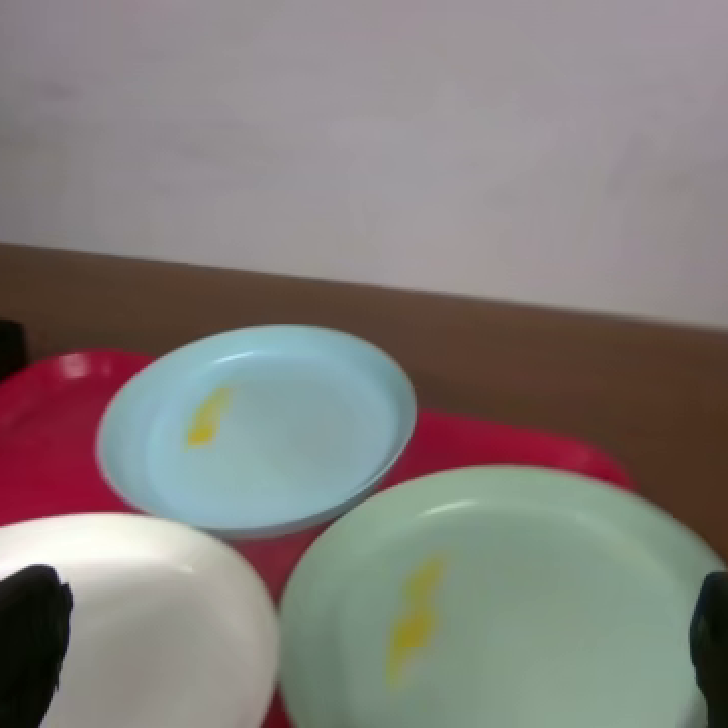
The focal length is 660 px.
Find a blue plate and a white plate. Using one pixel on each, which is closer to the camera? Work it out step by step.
Blue plate: at (253, 431), depth ≈ 41.0 cm
White plate: at (172, 648), depth ≈ 28.0 cm
Comparison: 28.0 < 41.0
Closer to the camera: white plate
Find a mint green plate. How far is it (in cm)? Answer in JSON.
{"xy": [528, 573], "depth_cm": 30.7}
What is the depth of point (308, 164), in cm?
62.3
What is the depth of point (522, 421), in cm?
44.7
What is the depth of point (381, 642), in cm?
28.0
